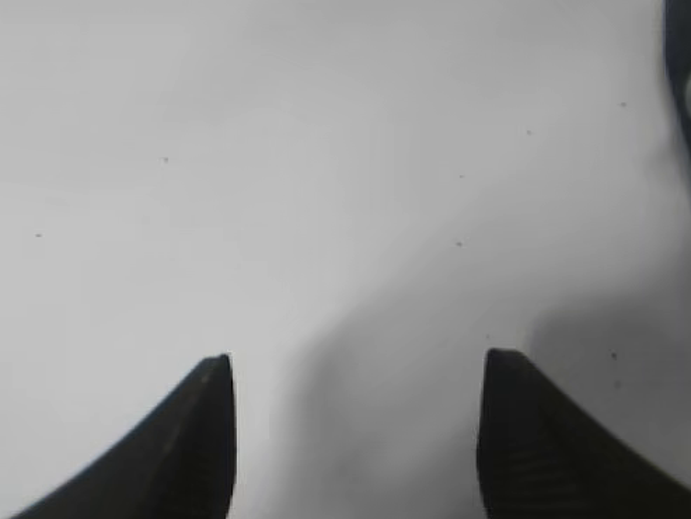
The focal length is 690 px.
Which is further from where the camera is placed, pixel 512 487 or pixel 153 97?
pixel 153 97

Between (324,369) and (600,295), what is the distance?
0.243ft

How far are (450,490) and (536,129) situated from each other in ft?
0.330

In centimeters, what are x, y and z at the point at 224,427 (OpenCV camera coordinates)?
(-1.9, 2.7, 11.0)

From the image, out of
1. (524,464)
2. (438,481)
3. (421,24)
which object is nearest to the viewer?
(524,464)

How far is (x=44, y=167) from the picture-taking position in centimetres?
21.1

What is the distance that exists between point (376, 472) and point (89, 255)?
101mm

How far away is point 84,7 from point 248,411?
145 mm

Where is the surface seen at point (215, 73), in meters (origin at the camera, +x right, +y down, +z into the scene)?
(-0.040, -0.058, 0.214)

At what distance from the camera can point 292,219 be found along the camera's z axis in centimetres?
19.5

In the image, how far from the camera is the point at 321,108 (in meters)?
0.206

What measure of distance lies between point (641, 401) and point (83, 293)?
0.493 ft

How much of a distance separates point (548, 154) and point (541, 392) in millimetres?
106

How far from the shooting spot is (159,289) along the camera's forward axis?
19.3 cm

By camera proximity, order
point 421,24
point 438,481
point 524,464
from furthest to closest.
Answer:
1. point 421,24
2. point 438,481
3. point 524,464

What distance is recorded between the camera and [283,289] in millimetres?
189

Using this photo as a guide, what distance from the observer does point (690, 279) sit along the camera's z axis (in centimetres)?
17.4

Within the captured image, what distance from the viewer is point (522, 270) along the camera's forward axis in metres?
0.182

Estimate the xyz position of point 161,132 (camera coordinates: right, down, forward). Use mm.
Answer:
(-56, -38, 210)

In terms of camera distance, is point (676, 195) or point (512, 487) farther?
point (676, 195)

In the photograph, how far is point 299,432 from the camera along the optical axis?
17.5 cm

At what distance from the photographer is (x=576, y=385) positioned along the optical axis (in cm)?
17.0

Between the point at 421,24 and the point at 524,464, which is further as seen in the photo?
the point at 421,24
